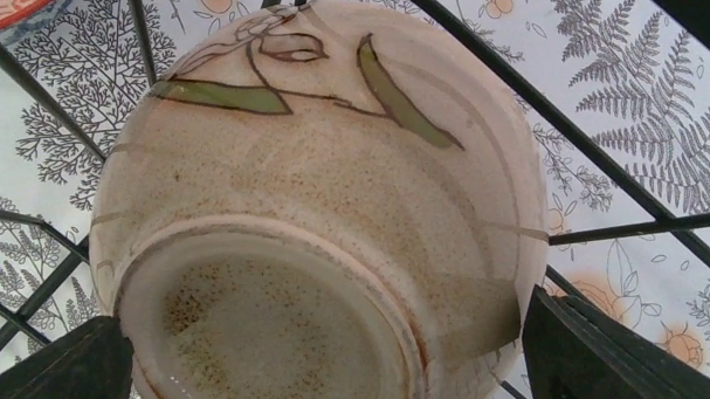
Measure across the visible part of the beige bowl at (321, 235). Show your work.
True size ≈ 9.3 cm
Edges: (94, 220), (544, 220)
Apparent size = 544 - 94 = 450 px
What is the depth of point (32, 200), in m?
0.176
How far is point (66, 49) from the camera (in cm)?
18.8
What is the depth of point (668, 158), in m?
0.247
